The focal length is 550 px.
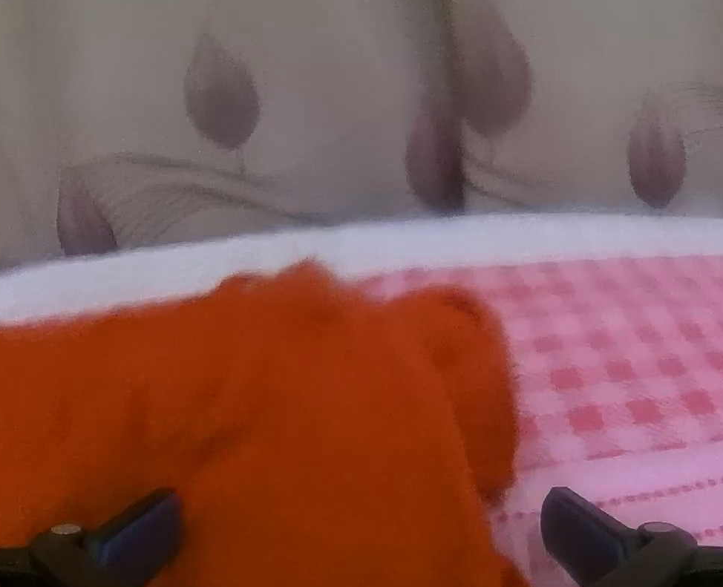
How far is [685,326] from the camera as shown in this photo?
238 millimetres

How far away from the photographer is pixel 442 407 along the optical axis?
153mm

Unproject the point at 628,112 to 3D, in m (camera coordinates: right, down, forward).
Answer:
(0.196, -0.140, 0.365)

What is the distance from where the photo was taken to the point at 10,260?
407 mm

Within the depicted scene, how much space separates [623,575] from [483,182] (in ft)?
1.152

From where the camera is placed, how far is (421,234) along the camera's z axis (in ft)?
1.197

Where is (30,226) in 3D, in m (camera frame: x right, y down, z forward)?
(-0.271, -0.062, 0.399)

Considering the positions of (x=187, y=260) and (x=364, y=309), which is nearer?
(x=364, y=309)

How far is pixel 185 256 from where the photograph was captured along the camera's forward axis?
1.258ft

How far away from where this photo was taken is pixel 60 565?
0.069m

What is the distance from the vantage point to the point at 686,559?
0.228 ft

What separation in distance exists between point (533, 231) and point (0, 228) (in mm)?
417

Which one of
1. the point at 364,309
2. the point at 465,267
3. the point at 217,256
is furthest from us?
the point at 217,256

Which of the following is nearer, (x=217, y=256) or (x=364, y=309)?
(x=364, y=309)

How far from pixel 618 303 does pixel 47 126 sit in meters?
0.410

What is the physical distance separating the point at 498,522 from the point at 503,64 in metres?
0.295

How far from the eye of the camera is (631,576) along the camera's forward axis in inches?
2.61

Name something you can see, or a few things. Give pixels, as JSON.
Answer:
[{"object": "cardigan", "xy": [220, 430]}]
